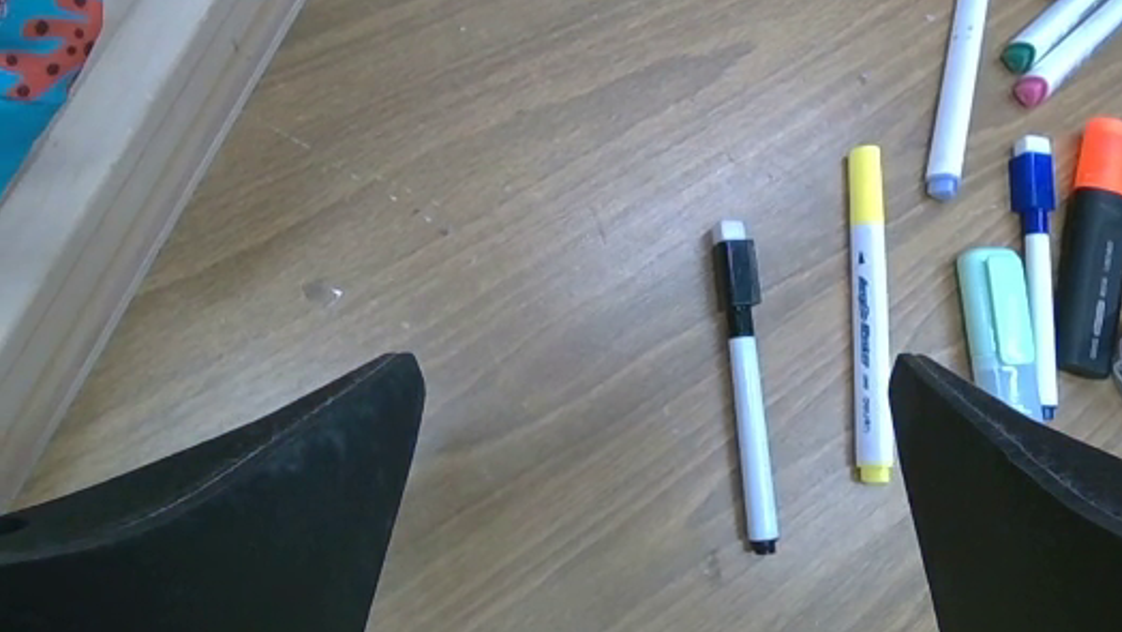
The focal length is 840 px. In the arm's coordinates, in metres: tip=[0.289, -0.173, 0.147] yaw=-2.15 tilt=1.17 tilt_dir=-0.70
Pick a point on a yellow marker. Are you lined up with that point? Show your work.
Yellow marker: pixel (876, 450)
Going straight down, the gripper lands at: (560, 434)
Error right in the image ~ 0.107 m
Error up in the image ~ -0.005 m
Image right, in the arm's axes = (cos(yaw), sin(yaw)) = (cos(-2.15), sin(-2.15)) = (-0.547, -0.837)
Image up, in the arm's axes = (-sin(yaw), cos(yaw)) = (0.837, -0.547)
Move = error right * image right + error up * image up = 0.107 * (-0.547, -0.837) + (-0.005) * (0.837, -0.547) = (-0.063, -0.087) m
Goal = tip + move = (0.289, -0.173) + (-0.063, -0.087) = (0.226, -0.260) m
Distance to move = sqrt((-0.063)**2 + (-0.087)**2) = 0.107 m
Lined up (within 0.02 m)? 0.107 >= 0.02, so no
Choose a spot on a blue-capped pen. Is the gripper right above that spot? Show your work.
Blue-capped pen: pixel (1033, 157)
Going straight down, the gripper lands at: (560, 434)
Error right in the image ~ 0.180 m
Error up in the image ~ 0.109 m
Image right, in the arm's axes = (cos(yaw), sin(yaw)) = (cos(-2.15), sin(-2.15)) = (-0.547, -0.837)
Image up, in the arm's axes = (-sin(yaw), cos(yaw)) = (0.837, -0.547)
Move = error right * image right + error up * image up = 0.180 * (-0.547, -0.837) + 0.109 * (0.837, -0.547) = (-0.007, -0.210) m
Goal = tip + move = (0.289, -0.173) + (-0.007, -0.210) = (0.282, -0.383) m
Distance to move = sqrt((-0.007)**2 + (-0.210)**2) = 0.210 m
Lined up (within 0.02 m)? 0.210 >= 0.02, so no
